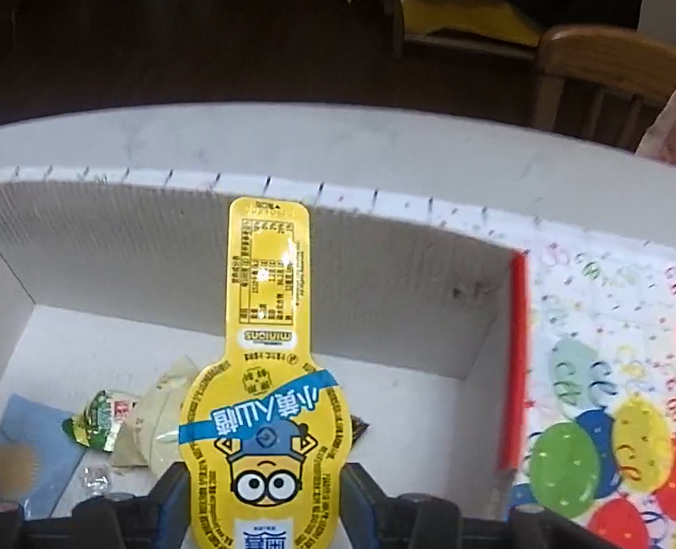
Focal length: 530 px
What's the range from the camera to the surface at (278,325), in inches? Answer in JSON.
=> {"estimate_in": 6}
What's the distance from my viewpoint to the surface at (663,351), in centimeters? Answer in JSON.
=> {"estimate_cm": 29}
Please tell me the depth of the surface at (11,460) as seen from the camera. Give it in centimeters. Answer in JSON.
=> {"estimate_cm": 24}
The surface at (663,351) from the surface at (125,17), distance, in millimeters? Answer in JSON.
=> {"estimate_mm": 2633}
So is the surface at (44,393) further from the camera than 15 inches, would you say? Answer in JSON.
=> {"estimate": false}
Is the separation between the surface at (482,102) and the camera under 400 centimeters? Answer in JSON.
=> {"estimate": true}
